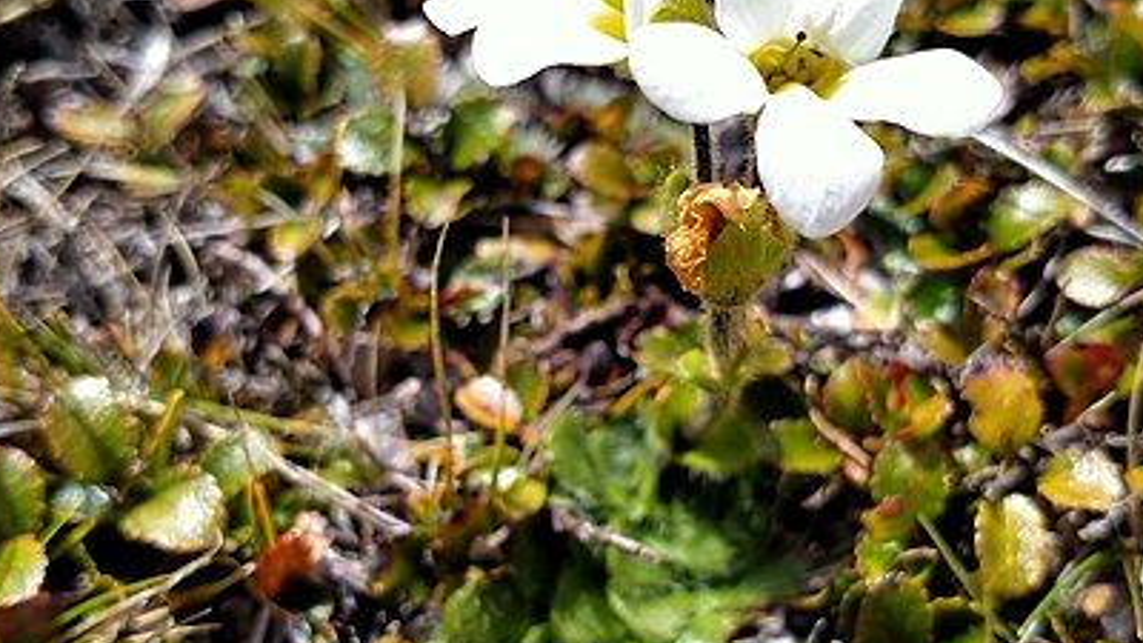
Question: What's the depth of the white flower at x=810, y=70 in this frame, in centimetres?
Answer: 12.8 cm

Question: What's the depth of the flower bud in this frame, in centimetres?
Answer: 12.7 cm

Question: What's the depth of pixel x=895, y=558 in this frame, in centimetres?
Answer: 14.8 cm

Question: What's the depth of the flower stem at x=715, y=312 in this frame, in centimetres?
Answer: 14.2 cm

